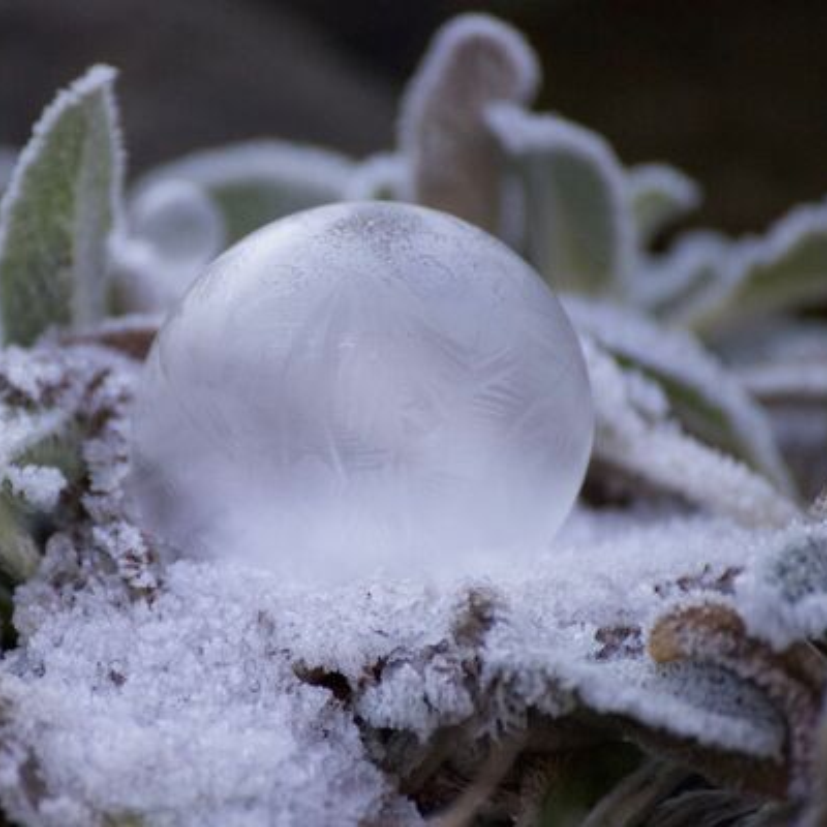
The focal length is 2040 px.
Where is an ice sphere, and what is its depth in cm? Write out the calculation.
Position in the image: (360, 402)
Opposite edges: (133, 426), (584, 377)
Size in the image = √((584 − 133)² + (426 − 377)²) = 454 px
Physical size ≈ 5.2 cm
Depth = focal length × physical size ÷ size in the image = 2040 × 5.2 ÷ 454 = 23.4 cm
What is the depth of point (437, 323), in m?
0.23
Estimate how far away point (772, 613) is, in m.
0.21
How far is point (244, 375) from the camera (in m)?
0.23
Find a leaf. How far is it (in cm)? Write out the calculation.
Position in the image: (60, 213)
Opposite edges: (29, 342), (96, 67)
Size in the image = √((96 − 29)² + (342 − 67)²) = 283 px
Physical size ≈ 3.9 cm
Depth = focal length × physical size ÷ size in the image = 2040 × 3.9 ÷ 283 = 28.1 cm
